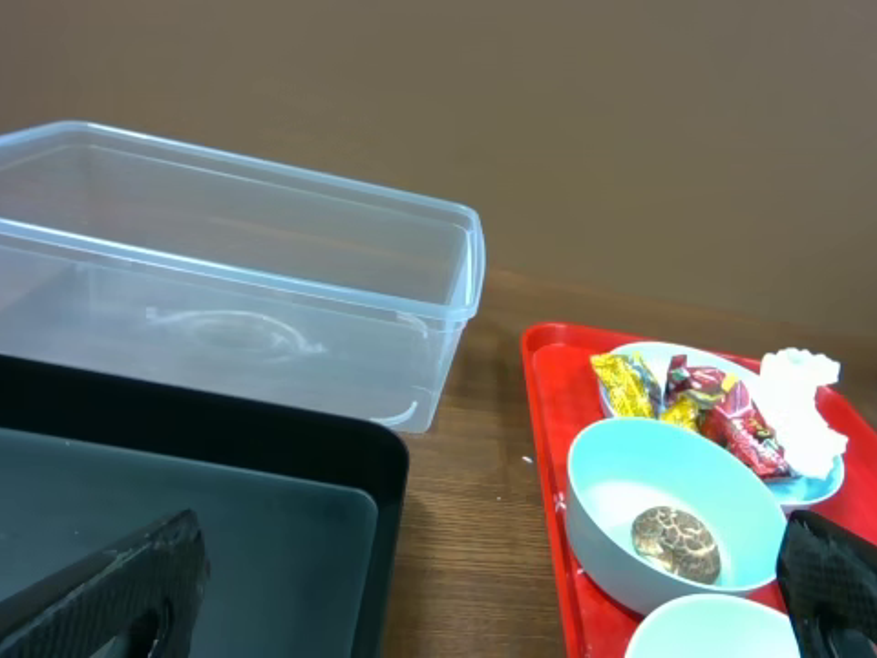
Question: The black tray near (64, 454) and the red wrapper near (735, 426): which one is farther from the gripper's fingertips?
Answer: the red wrapper

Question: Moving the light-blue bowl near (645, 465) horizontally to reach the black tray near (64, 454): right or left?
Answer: left

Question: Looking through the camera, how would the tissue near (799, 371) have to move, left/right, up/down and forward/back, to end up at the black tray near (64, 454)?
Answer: left by 45.0 centimeters / down by 3.0 centimeters / back by 16.5 centimeters

